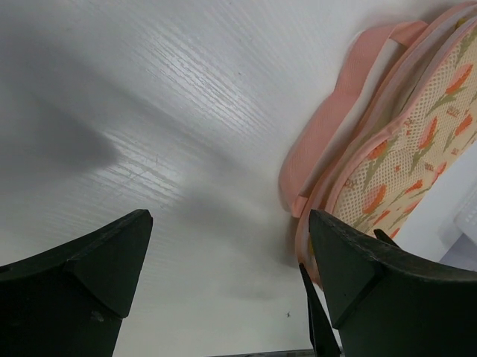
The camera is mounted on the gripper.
the bag located at (417, 149) L/R of the gripper: Right.
the bag located at (417, 149) forward offset from fingertips along the tool axis: 101 mm.
